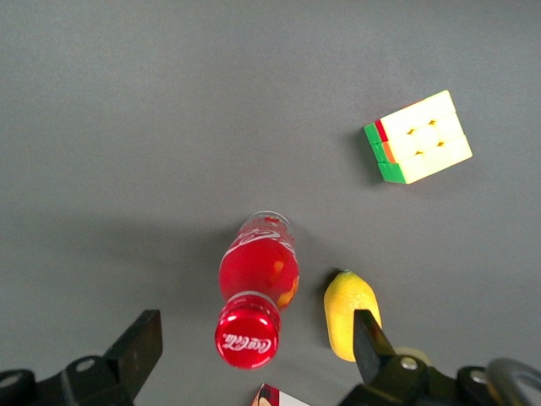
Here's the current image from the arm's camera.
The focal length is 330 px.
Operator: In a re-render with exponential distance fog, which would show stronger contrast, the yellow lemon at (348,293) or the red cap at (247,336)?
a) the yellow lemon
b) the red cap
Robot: b
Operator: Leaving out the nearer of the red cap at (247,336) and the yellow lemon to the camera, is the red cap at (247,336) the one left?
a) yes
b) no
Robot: b
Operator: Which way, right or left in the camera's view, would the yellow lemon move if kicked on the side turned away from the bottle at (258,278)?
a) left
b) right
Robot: a
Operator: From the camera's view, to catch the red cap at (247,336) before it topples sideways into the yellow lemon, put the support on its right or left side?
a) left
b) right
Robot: b
